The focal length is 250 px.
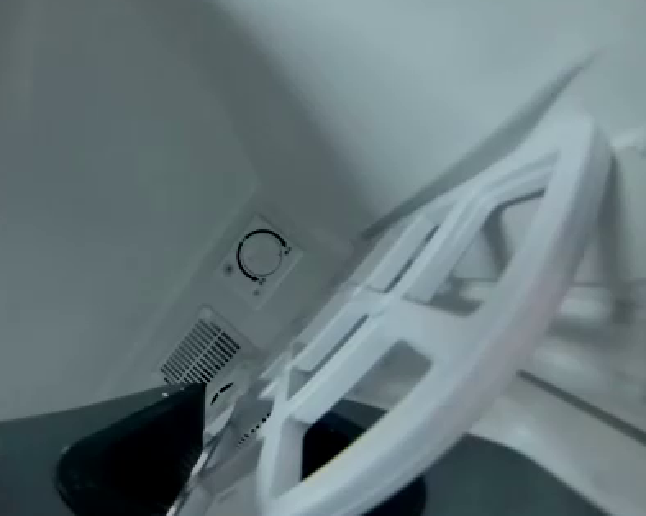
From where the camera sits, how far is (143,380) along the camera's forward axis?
0.192 metres

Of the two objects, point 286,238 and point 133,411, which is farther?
point 286,238

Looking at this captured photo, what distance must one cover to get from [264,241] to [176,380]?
0.540 ft

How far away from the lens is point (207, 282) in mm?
201

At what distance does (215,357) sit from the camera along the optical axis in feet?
0.659

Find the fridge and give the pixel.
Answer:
(97, 135)

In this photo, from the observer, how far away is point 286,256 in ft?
0.675

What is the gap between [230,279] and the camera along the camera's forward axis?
20.3 cm

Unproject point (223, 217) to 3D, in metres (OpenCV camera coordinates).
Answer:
(-0.084, -0.037, 0.200)

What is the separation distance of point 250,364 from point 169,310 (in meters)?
0.092

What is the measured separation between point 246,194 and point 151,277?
4.70 inches

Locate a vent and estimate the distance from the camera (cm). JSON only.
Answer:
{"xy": [202, 348], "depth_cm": 20.0}

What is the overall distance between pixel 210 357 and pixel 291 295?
9.7 centimetres

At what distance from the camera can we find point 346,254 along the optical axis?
0.670ft

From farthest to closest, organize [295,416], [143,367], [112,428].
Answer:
[143,367]
[295,416]
[112,428]

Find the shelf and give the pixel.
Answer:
[464,334]

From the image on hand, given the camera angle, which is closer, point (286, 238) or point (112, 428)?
point (112, 428)

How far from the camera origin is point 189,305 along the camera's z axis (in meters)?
0.200

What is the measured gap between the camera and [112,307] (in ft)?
0.572

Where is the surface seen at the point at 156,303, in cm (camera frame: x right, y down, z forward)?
(-15.5, 4.4, 19.5)

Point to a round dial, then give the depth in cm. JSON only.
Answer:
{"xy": [261, 254], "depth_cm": 20.4}
